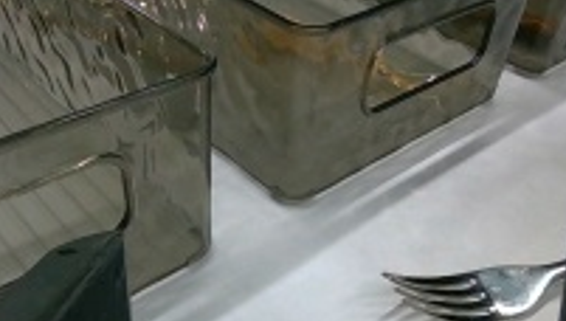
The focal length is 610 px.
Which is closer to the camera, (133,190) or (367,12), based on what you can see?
(133,190)

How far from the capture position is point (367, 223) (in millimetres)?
242

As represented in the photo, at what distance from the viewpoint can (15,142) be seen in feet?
0.47

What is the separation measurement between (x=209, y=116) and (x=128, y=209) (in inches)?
1.45

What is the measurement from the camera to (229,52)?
0.774 ft

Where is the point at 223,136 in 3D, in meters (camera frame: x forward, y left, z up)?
(0.263, 0.025, 0.010)

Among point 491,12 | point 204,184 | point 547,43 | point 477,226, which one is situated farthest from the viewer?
point 547,43

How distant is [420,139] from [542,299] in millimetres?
102

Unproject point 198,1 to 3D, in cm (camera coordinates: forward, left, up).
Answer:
(23.7, 3.1, 5.9)

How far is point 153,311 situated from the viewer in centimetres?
20.0

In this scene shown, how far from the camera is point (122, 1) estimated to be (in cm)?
20.9

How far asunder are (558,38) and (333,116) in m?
0.18

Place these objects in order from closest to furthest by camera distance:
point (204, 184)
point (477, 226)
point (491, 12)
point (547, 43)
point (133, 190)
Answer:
point (133, 190)
point (204, 184)
point (477, 226)
point (491, 12)
point (547, 43)

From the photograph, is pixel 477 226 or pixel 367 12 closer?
pixel 367 12

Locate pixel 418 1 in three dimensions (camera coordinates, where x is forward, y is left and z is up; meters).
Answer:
(0.229, -0.050, 0.058)

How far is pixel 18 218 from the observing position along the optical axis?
0.748ft

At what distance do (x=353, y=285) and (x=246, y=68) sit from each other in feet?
0.29

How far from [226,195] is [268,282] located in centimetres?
5.0

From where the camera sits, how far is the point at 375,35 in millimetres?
223

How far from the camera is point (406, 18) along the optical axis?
231 millimetres

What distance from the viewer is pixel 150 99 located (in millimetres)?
166

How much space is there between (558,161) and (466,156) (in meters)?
0.04

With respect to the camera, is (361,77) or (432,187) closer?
(361,77)
